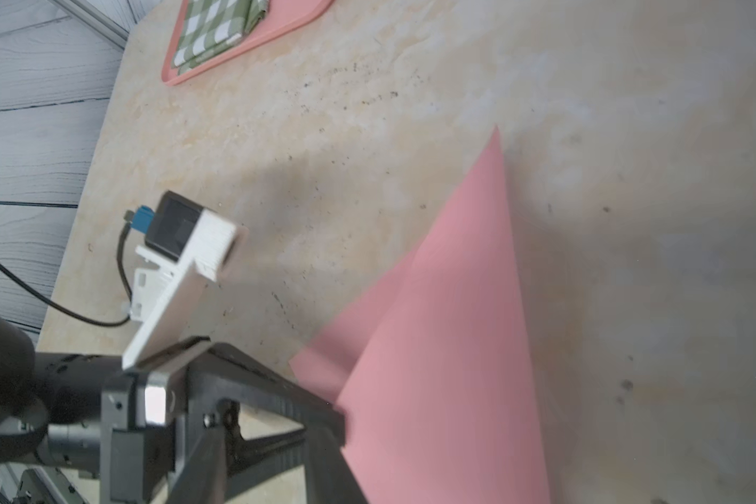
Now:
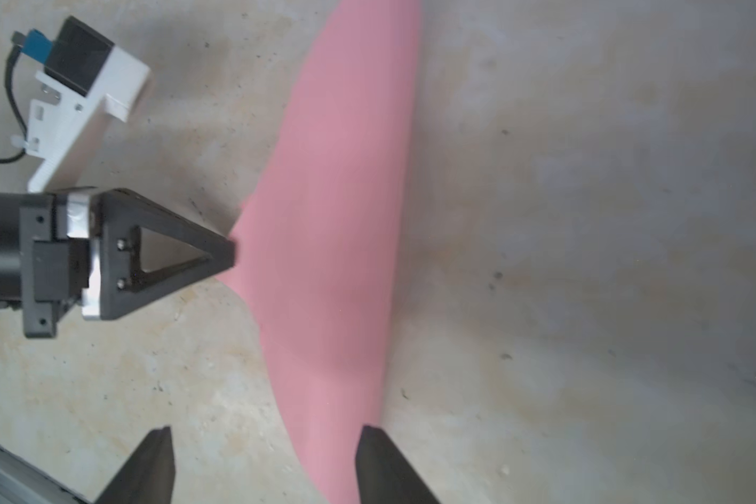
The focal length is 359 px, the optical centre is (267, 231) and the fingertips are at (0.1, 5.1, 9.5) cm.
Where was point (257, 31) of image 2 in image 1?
[332, 141]
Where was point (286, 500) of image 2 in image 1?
out of view
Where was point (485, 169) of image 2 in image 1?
[590, 254]
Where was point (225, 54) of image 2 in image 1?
[305, 163]
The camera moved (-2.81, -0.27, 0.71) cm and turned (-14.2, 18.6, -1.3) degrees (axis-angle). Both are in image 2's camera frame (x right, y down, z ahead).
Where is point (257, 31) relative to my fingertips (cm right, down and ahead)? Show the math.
Same point in image 1: (332, 141)
Lens distortion: small
Corrected for the turn = (332, 141) rotated by (14.2, -18.6, 1.3) degrees = (218, 39)
Disparity in x = 218 - 257 = -39 px
Pixels from centre = 218 - 267 = -49 px
Depth = (focal length * move right - pixels from centre * move ahead) / disparity = (359 * (-2.81) - (-49) * 0.71) / (-39) = (-1008.79 - (-34.79)) / (-39) = -974 / (-39) = 25.0 cm
Right of the camera ~ -0.7 cm
Down from the camera ~ -13.0 cm
Offset = (right, down, depth) - fingertips = (-0.7, -13.0, 25.0) - (0.1, 5.1, 9.5) = (-0.8, -18.1, 15.5) cm
Would the fingertips close on that exact spot? no
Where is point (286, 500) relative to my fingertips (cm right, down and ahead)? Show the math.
Same point in image 1: out of view, so can't triangulate
Depth by eye ~ 21.2 cm
Right of the camera ~ 1.1 cm
Down from the camera ~ 14.8 cm
Offset = (right, down, depth) - fingertips = (1.1, 14.8, 21.2) - (0.1, 5.1, 9.5) = (1.0, 9.7, 11.7) cm
Would the fingertips close on that exact spot? no
